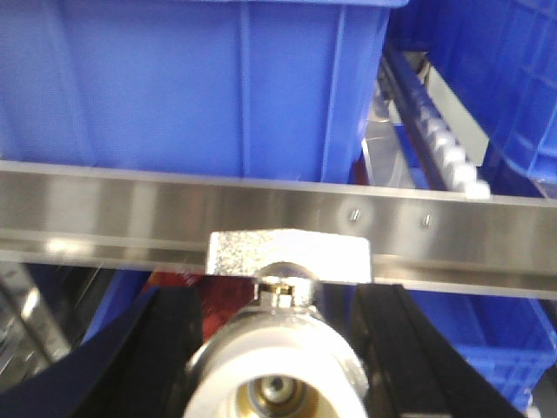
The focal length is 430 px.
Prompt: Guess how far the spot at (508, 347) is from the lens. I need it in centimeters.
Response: 82.3 centimeters.

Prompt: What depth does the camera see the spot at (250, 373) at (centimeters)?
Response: 8.3 centimeters.

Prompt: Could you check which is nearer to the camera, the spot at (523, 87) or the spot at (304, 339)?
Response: The spot at (304, 339).

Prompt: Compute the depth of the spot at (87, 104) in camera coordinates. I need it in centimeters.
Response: 32.4 centimeters.

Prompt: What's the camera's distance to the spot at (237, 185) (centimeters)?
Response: 35.7 centimeters.

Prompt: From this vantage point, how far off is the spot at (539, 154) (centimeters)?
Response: 35.5 centimeters.

